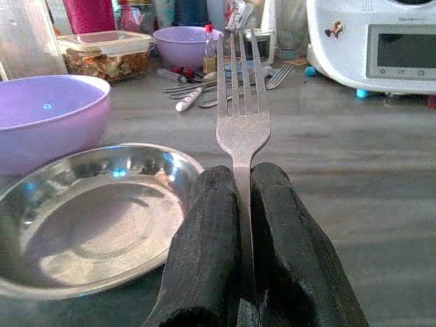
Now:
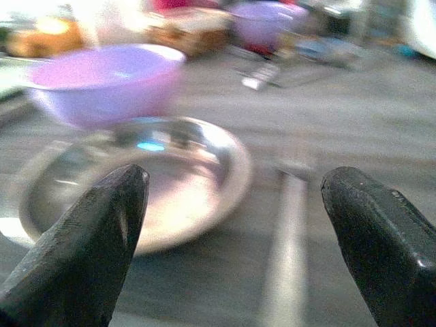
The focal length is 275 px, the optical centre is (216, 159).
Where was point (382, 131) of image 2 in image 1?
[293, 145]
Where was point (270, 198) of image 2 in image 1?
hidden
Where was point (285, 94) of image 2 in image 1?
[211, 114]
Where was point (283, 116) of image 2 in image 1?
[210, 137]
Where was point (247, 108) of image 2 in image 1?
[177, 131]
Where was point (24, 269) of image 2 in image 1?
on the gripper
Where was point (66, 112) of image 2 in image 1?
out of view
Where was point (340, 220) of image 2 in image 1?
on the gripper
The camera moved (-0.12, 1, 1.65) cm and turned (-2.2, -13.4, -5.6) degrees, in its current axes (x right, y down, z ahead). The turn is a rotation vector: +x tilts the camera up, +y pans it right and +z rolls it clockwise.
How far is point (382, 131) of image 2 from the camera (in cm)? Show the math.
In image 1: (293, 145)
Lens distortion: small
With the camera's turn undone = (293, 145) rotated by (2.2, 13.4, 5.6) degrees = (371, 144)
Disparity in y = 144 - 131 = 13 px
Pixels from centre = 144 - 159 = -15 px
Depth = (focal length * move down - pixels from centre * move ahead) / disparity = (275 * 1 - (-15) * 1.65) / 13 = (275 - (-24.75)) / 13 = 299.75 / 13 = 23.1 cm
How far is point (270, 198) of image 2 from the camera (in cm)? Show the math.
In image 1: hidden, so can't triangulate
Depth by eye ~ 16.6 cm
